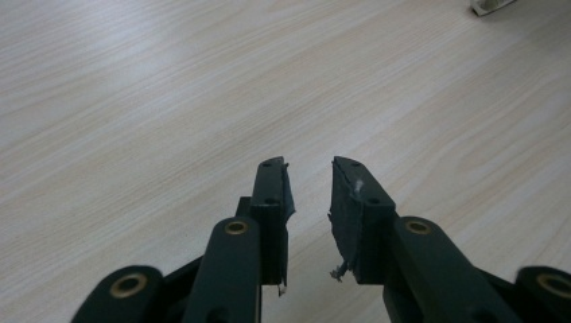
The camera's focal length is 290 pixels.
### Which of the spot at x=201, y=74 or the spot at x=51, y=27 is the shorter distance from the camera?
spot at x=201, y=74

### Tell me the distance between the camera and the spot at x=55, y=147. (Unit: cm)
17.8

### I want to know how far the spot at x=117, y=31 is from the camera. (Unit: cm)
22.8

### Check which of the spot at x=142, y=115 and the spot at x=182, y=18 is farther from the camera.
spot at x=182, y=18

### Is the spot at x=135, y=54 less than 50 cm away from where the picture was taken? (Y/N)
Y

